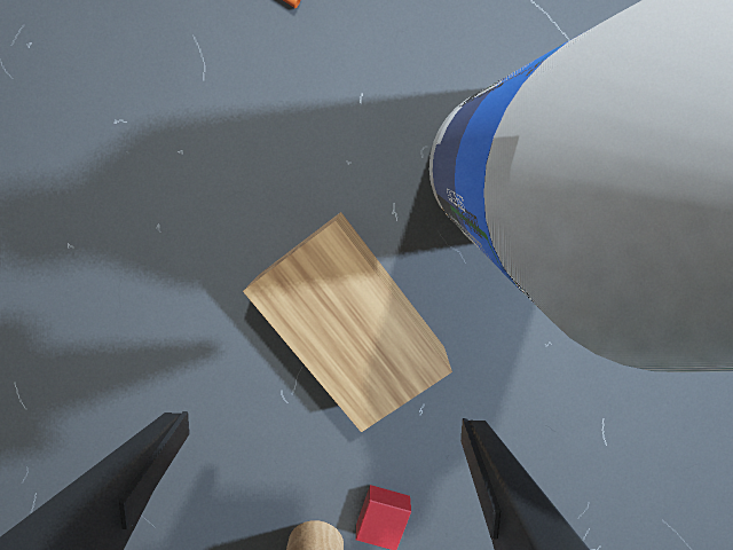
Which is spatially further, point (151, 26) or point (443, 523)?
point (443, 523)

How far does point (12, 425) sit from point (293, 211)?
0.181 metres

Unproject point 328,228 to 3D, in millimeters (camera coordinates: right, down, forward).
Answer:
(-15, -18, 194)

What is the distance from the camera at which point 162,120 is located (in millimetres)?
212

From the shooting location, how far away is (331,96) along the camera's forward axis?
0.208m

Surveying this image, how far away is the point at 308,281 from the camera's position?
0.654ft

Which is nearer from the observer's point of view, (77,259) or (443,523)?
(77,259)

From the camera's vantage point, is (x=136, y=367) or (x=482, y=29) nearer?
(x=482, y=29)

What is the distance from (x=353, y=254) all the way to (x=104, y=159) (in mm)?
118

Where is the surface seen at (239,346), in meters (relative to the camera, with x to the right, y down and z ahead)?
(-0.060, 0.034, 0.236)

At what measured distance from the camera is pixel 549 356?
0.767ft

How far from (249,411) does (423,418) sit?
3.36 inches

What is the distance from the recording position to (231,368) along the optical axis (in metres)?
0.239

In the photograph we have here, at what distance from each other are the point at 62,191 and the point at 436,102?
168 millimetres

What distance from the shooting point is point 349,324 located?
20.3 centimetres

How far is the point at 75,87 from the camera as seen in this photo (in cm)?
21.0

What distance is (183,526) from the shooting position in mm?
262
